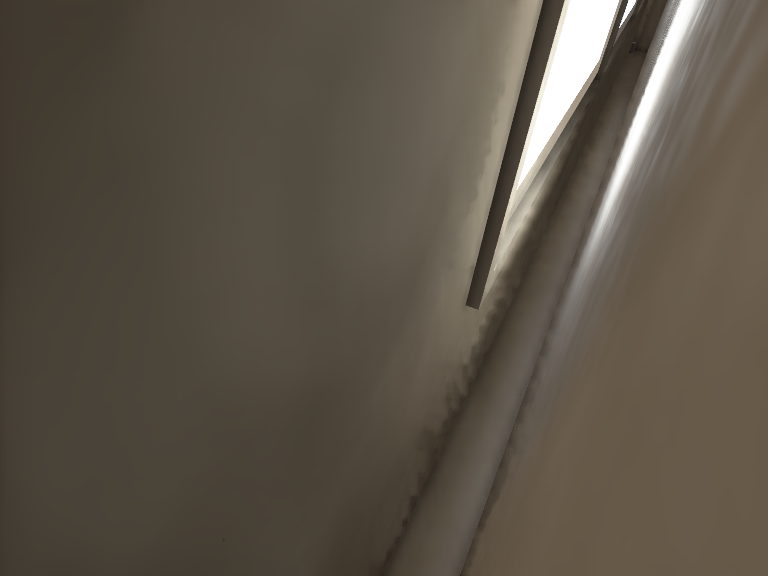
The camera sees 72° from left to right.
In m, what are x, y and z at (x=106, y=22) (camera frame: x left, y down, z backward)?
(0.088, -0.085, -0.169)

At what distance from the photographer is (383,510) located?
1099 millimetres

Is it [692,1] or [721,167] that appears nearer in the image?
[721,167]

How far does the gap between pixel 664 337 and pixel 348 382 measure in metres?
0.388

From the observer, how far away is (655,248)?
0.296 metres

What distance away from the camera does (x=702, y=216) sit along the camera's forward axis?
21.2 cm

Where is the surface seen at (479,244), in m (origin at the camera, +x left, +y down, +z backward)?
(-0.185, -0.084, -1.028)

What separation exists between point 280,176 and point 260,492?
0.271m

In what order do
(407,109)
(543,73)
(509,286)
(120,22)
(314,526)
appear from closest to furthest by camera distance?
1. (120,22)
2. (407,109)
3. (314,526)
4. (543,73)
5. (509,286)

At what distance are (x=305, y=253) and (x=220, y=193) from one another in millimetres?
109

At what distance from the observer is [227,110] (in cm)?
23.6

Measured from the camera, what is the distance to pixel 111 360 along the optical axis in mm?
224

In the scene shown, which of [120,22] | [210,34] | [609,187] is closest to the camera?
[120,22]

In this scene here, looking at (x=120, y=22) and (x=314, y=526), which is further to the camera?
(x=314, y=526)

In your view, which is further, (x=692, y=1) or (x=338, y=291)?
(x=692, y=1)

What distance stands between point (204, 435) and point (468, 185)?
0.540 m

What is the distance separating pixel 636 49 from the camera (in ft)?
21.750

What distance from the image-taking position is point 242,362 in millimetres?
329

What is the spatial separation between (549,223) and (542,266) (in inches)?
18.31

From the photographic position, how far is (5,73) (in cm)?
14.7

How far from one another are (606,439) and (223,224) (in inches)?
8.03

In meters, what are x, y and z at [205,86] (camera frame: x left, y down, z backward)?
(0.073, -0.083, -0.219)

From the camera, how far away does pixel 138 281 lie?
0.223 m
